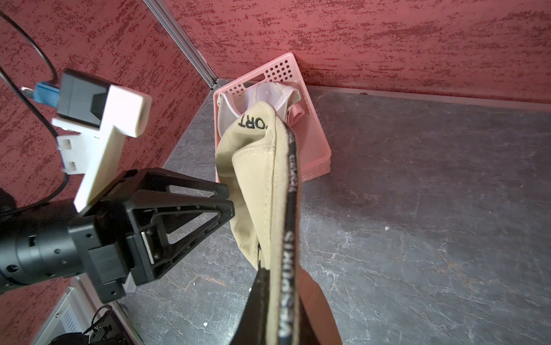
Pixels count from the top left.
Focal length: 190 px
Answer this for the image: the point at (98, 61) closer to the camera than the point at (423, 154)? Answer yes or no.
No
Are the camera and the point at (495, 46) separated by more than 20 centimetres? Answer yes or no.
Yes
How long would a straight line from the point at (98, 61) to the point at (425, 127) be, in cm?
81.6
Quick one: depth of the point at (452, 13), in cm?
31.3
